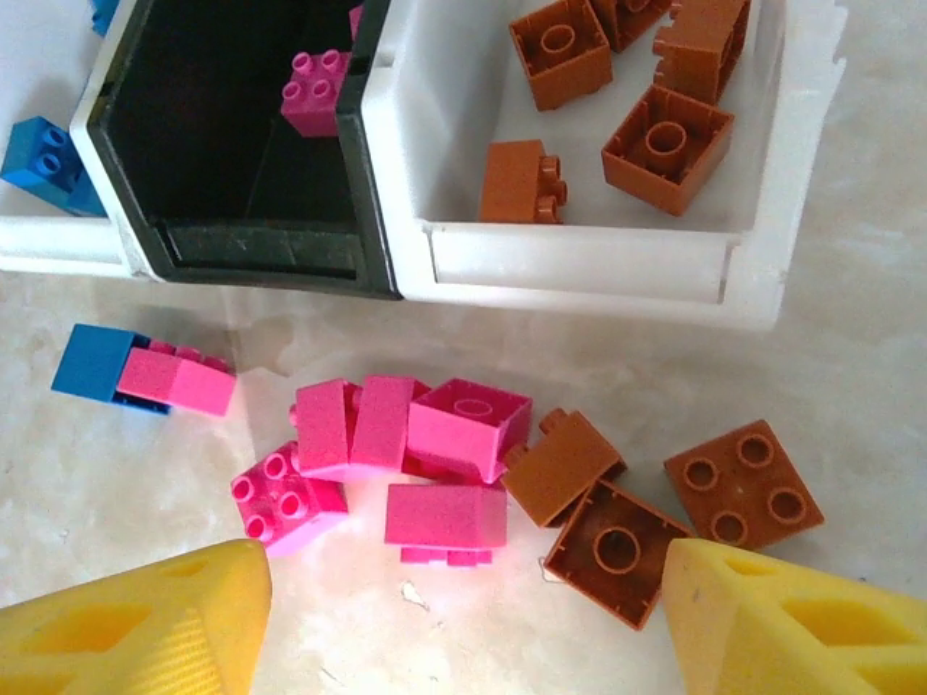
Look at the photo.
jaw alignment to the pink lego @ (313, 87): Left 2.6 in, up 2.7 in
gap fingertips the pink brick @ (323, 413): 4.6 in
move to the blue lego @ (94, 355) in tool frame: Left 6.3 in, down 1.4 in, forward 6.0 in
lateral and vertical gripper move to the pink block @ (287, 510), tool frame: Left 2.5 in, down 2.6 in
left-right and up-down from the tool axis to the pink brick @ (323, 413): Left 1.9 in, down 1.3 in
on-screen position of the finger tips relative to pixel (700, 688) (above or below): Above
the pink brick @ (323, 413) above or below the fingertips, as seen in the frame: Above
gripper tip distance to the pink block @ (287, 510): 5.1 in
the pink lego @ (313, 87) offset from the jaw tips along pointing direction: 8.3 in
